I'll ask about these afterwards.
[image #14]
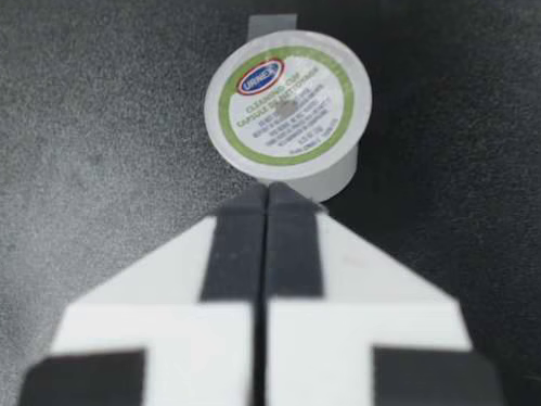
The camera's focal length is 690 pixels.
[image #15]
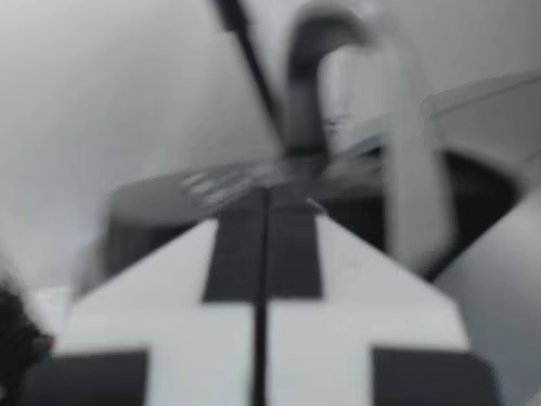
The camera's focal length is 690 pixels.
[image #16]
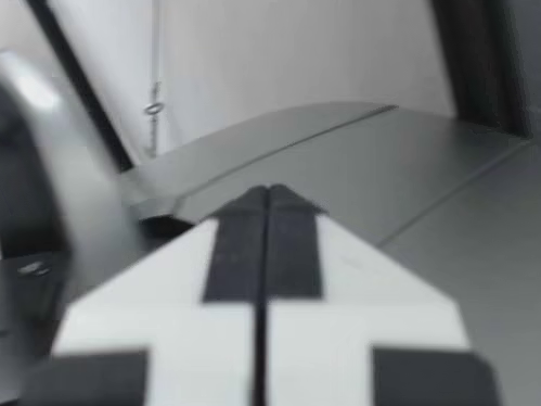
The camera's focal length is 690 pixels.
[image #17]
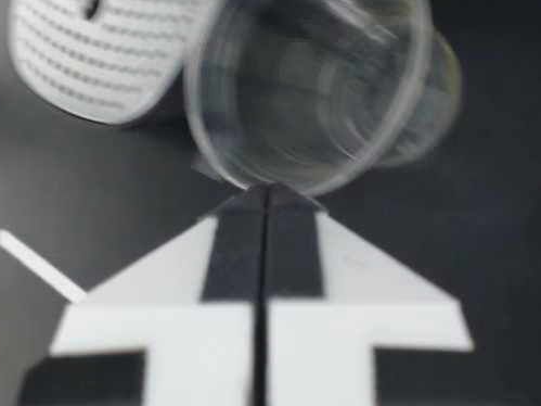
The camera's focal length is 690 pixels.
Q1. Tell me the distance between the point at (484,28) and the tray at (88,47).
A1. 19.8 centimeters.

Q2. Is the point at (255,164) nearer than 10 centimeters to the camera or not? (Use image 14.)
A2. No.

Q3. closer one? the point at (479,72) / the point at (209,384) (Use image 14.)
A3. The point at (209,384).

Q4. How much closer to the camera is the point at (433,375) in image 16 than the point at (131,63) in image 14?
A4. 19.8 centimeters.

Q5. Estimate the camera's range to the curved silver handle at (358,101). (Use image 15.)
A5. 68.0 centimeters.

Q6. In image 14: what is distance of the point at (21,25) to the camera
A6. 27.7 centimeters.

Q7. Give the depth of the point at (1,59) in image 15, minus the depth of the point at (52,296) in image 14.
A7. 60.4 centimeters.

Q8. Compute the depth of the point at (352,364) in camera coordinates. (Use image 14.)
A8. 6.6 centimeters.

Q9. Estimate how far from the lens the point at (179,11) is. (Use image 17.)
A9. 31.8 centimeters.

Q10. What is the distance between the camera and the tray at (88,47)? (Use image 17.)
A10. 35.2 centimeters.

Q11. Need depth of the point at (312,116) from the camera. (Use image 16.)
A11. 29.5 centimeters.

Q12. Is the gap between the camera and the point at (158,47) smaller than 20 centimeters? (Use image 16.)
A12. No.

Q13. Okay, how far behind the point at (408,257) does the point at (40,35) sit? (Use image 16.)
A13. 50.1 centimeters.

